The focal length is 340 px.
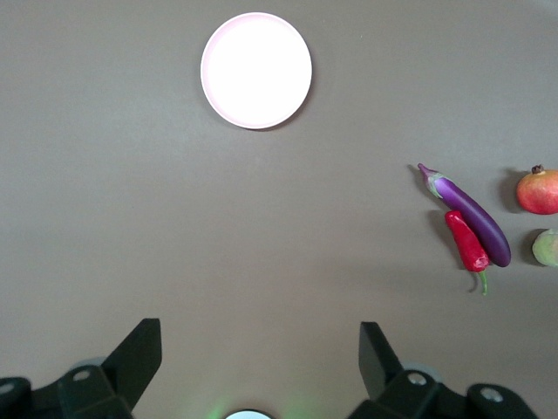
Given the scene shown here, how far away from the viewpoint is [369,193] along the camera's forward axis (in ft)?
2.103

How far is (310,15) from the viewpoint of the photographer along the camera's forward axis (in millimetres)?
605

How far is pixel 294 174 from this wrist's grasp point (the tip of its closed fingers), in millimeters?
499

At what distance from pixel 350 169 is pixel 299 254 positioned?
0.190m

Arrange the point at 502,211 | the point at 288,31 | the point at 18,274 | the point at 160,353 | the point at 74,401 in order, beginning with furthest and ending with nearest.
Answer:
the point at 18,274 > the point at 502,211 > the point at 288,31 > the point at 160,353 > the point at 74,401

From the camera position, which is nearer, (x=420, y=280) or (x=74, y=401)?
(x=74, y=401)

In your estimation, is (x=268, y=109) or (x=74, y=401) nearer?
(x=74, y=401)

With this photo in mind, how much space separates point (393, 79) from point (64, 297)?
78.4 cm

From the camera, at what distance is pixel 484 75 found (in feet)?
1.982

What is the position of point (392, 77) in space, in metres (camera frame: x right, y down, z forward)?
(0.202, -0.248, 0.612)

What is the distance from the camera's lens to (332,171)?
639mm

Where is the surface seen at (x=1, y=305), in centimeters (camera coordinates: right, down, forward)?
(-59.3, 19.6, 70.9)

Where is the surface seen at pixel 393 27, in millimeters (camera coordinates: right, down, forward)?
(201, -333, 601)

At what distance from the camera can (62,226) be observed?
2.234 feet

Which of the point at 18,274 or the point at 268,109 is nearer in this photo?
the point at 268,109

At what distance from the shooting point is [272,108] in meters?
0.620

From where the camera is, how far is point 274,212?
654mm

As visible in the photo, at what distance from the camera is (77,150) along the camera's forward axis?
2.163ft

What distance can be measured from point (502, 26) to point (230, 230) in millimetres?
615

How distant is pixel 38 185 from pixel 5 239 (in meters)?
0.138

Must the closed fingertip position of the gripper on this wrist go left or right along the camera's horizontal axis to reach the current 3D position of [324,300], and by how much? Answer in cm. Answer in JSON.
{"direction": "right", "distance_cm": 9.6}

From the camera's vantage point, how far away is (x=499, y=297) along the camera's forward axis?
0.652 m

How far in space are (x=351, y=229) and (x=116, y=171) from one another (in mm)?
473

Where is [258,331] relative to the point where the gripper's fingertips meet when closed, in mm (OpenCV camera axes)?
(-37, 177, 522)

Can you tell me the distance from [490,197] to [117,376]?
69.0cm

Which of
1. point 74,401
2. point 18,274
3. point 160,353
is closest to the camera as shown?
point 74,401

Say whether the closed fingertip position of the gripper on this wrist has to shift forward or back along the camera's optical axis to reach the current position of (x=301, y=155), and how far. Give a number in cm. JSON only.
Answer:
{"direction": "forward", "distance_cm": 47.4}
